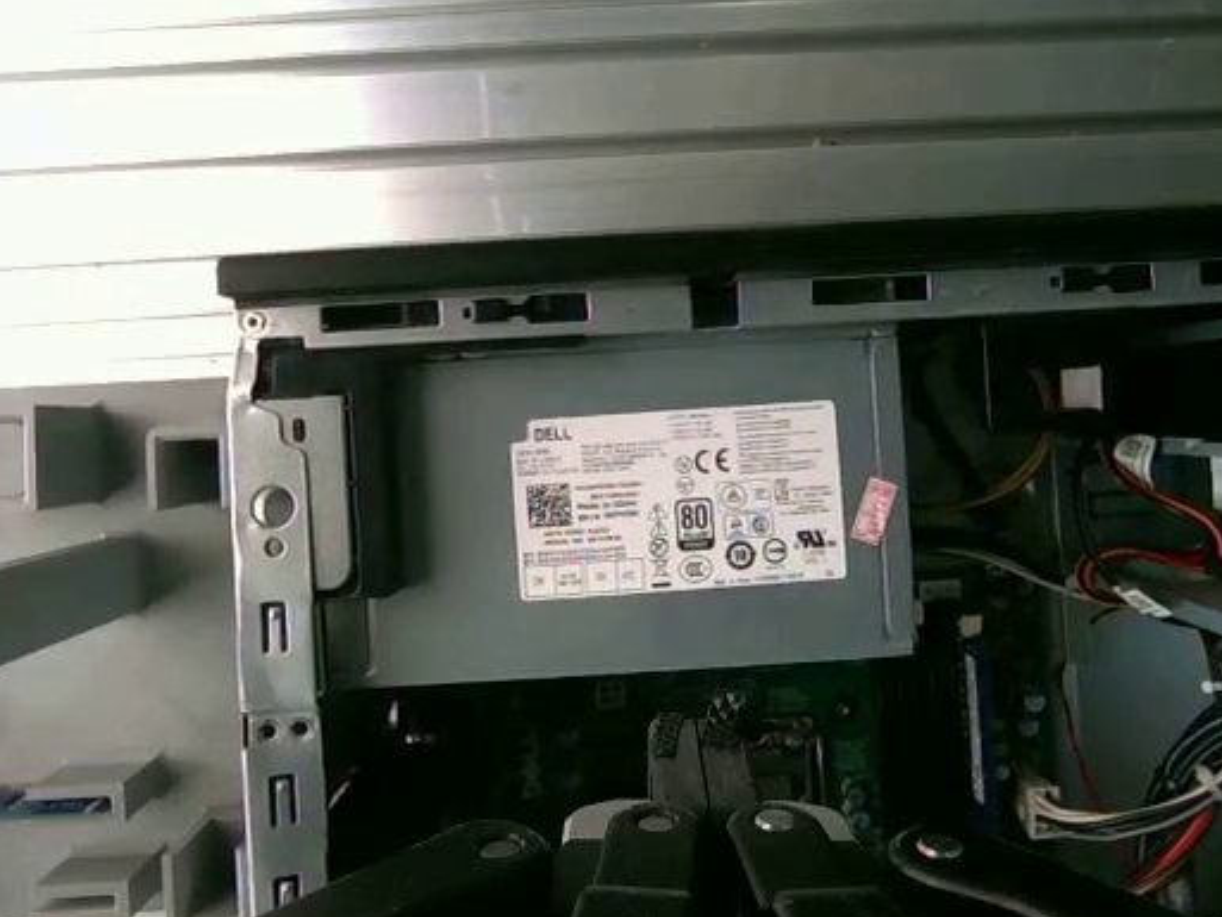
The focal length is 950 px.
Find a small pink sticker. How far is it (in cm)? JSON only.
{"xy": [870, 520], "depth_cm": 22.4}
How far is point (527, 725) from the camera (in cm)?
35.9
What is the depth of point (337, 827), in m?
0.219
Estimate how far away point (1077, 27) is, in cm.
38.5
